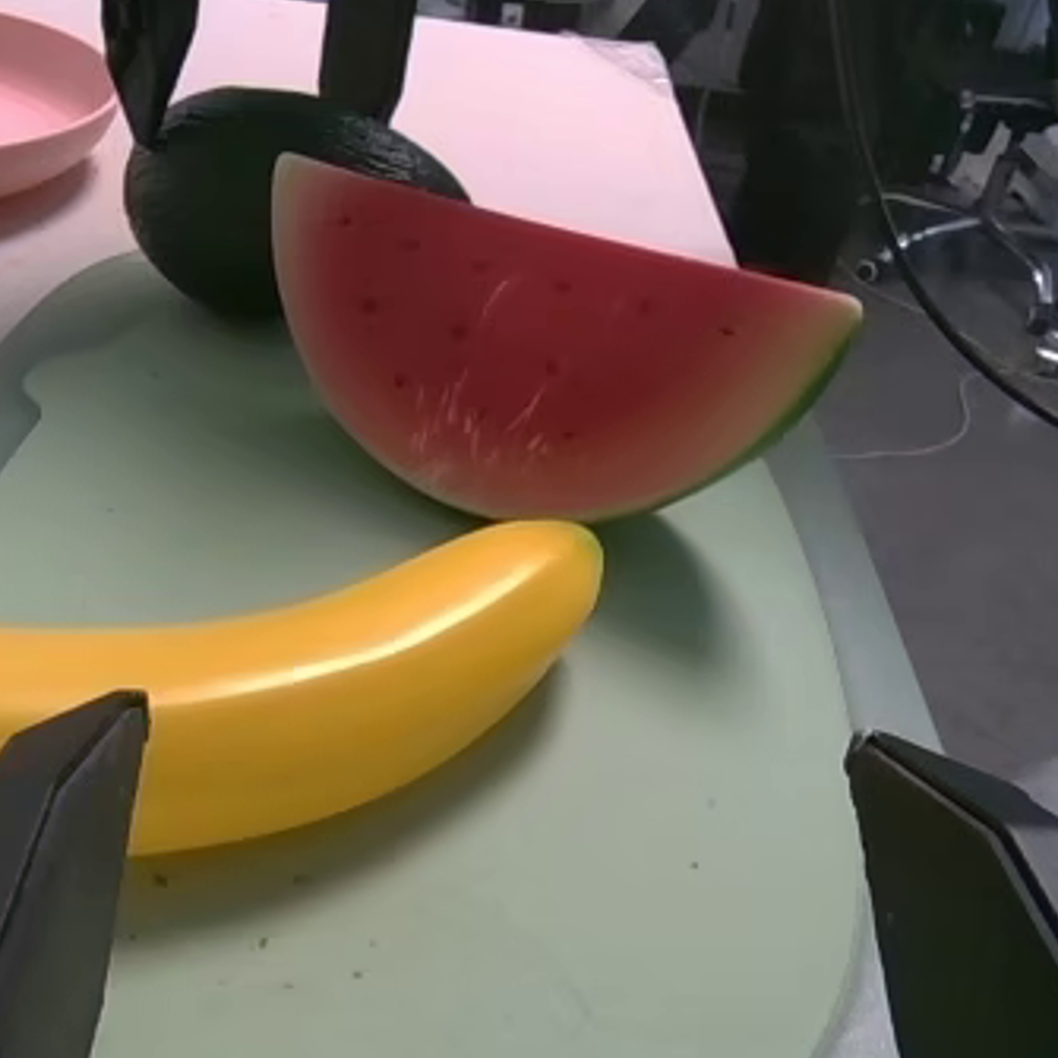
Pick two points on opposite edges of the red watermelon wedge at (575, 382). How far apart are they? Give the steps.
Physical size: about 11.4 cm
Endpoints: (286, 309), (779, 434)
Size in the image = sqrt((779 - 286)^2 + (434 - 309)^2) = 509 px
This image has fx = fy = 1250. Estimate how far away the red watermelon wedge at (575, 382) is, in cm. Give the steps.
Distance from the camera = focal length * physical size / size in the image = 1250 * 11.4 / 509 = 28.0 cm
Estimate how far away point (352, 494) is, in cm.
29.4
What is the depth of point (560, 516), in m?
0.277
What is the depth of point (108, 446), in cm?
29.7
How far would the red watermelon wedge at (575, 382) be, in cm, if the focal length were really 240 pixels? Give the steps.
Distance from the camera = focal length * physical size / size in the image = 240 * 11.4 / 509 = 5.4 cm
